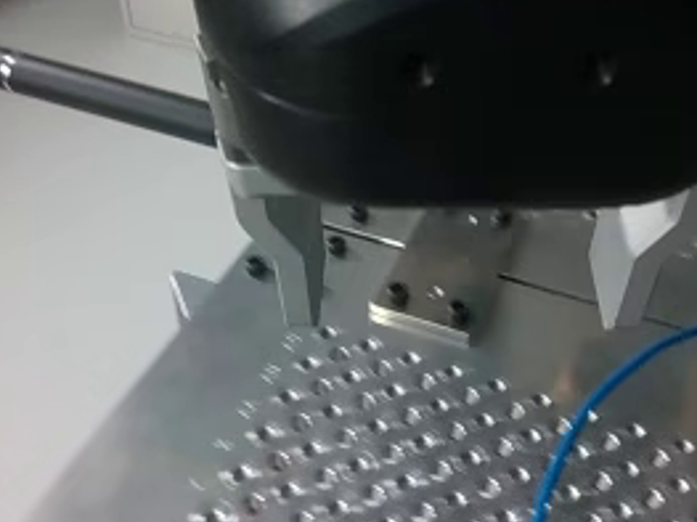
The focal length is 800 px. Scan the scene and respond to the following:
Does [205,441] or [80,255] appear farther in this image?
[80,255]

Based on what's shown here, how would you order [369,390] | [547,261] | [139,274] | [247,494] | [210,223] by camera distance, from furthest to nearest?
[210,223]
[139,274]
[547,261]
[369,390]
[247,494]

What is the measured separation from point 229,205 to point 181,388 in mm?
1207

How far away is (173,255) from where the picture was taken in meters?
1.430

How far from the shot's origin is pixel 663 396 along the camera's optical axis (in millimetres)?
343

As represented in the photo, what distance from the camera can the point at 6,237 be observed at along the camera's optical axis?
1.456m

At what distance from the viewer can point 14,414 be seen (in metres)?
1.189

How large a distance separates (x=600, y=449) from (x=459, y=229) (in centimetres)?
14.2

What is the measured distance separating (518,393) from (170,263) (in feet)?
3.734

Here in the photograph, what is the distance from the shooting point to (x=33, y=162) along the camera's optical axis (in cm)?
161.4

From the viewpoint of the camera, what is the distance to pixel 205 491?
30.6 centimetres

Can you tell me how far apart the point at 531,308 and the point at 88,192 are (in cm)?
131.2

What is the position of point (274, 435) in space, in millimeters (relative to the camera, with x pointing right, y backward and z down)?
(-30, -327, 71)

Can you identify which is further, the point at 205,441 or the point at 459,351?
the point at 459,351

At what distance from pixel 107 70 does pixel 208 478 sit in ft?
5.613

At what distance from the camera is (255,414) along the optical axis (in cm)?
33.2

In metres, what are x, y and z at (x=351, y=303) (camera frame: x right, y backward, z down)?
(0.001, -0.382, 0.020)

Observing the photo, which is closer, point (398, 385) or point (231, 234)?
point (398, 385)

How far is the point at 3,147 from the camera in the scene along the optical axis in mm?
1650

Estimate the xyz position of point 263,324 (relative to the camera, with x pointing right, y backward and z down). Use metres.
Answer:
(-0.039, -0.371, 0.029)

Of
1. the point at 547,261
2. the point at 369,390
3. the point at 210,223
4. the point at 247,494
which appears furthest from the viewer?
the point at 210,223

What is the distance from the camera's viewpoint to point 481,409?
0.336 meters

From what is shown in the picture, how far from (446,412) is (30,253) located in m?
1.242
